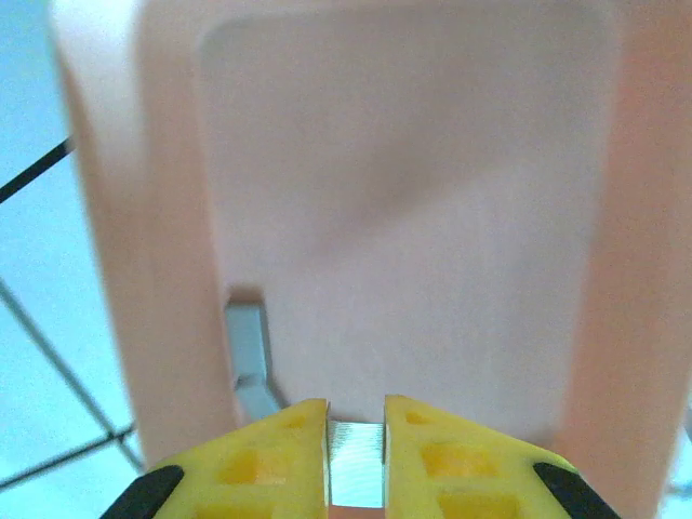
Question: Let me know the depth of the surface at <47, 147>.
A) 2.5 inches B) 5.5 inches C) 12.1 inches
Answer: B) 5.5 inches

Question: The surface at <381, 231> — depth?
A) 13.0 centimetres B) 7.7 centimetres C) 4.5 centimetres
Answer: A) 13.0 centimetres

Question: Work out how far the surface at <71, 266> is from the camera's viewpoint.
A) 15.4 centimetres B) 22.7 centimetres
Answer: A) 15.4 centimetres

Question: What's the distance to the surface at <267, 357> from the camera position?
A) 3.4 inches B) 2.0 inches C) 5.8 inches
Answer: C) 5.8 inches

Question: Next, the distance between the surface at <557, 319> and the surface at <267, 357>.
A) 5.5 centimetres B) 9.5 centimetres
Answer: B) 9.5 centimetres

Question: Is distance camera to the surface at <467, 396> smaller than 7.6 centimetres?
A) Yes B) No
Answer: B) No

